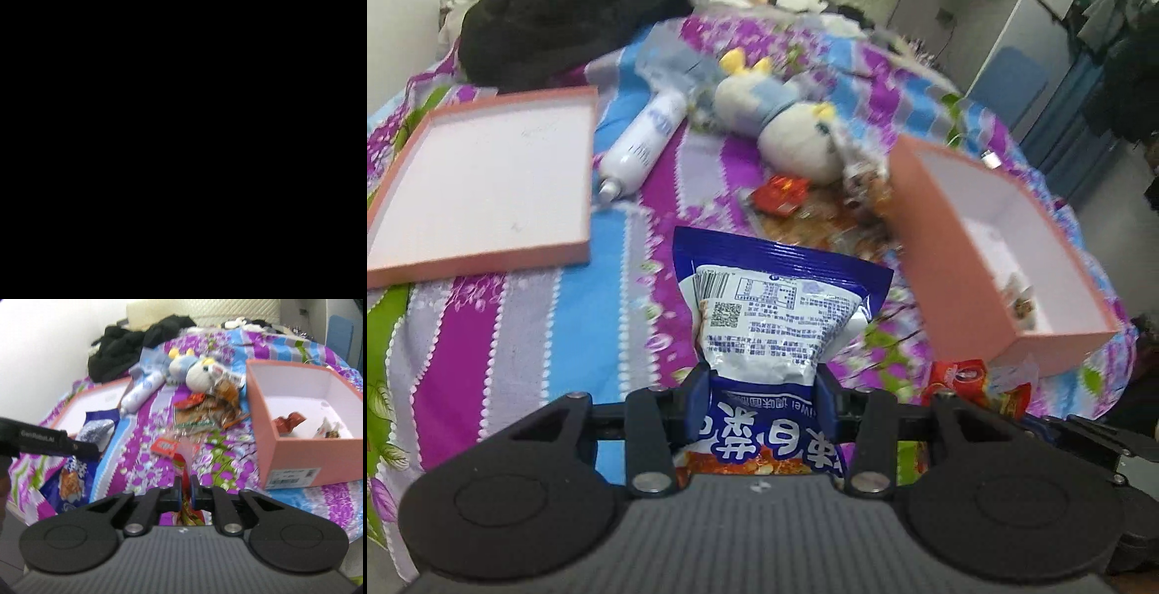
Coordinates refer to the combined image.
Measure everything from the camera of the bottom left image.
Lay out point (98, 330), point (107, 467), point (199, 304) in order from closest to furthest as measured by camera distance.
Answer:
point (107, 467) → point (199, 304) → point (98, 330)

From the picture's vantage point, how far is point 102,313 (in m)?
1.584

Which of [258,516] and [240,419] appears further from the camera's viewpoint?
[240,419]

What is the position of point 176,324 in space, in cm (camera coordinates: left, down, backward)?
(5.3, -74.6, -91.7)

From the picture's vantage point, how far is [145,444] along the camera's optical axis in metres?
0.401

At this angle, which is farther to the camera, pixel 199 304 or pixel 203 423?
pixel 199 304

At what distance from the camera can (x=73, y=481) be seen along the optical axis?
7.07 inches

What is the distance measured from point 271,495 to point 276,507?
0.692ft

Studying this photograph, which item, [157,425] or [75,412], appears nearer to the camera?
[157,425]

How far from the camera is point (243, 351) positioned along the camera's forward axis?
0.655 meters

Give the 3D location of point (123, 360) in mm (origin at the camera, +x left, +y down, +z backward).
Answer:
(308, -397, -751)

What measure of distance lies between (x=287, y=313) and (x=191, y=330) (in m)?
1.502

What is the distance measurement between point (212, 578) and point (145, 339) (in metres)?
1.011

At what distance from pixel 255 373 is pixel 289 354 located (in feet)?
1.307

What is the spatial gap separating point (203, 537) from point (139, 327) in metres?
2.229

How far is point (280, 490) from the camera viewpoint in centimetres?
24.7

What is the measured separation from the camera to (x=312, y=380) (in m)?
0.401

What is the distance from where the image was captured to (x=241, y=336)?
2.188 ft

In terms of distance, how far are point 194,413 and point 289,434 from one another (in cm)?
24.7

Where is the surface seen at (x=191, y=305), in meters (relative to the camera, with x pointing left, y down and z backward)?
(-0.086, -1.529, -1.492)

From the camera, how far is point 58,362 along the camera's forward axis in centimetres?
113.4

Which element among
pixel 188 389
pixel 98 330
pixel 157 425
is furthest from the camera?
pixel 98 330

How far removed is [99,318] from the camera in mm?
1636
